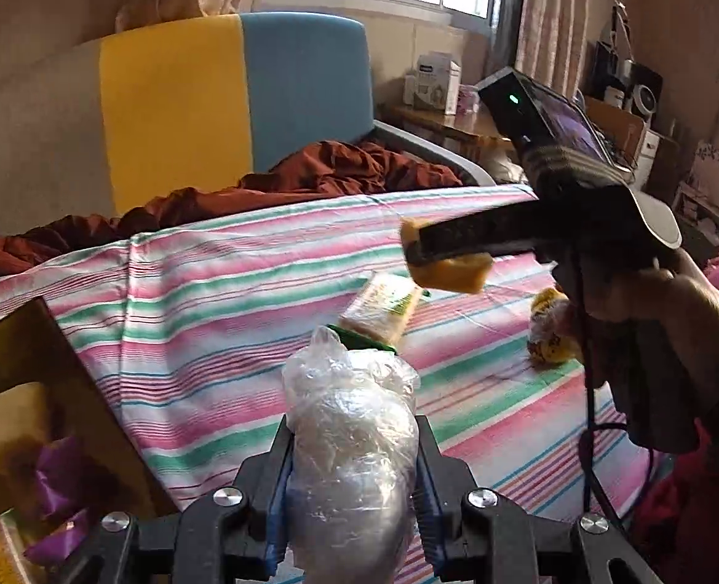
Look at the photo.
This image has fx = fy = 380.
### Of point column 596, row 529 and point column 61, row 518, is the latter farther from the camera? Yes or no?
yes

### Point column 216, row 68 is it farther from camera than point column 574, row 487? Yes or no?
yes

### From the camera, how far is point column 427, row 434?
about 4.2 inches

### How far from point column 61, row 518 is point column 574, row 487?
about 12.6 inches

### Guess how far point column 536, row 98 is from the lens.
about 6.3 inches

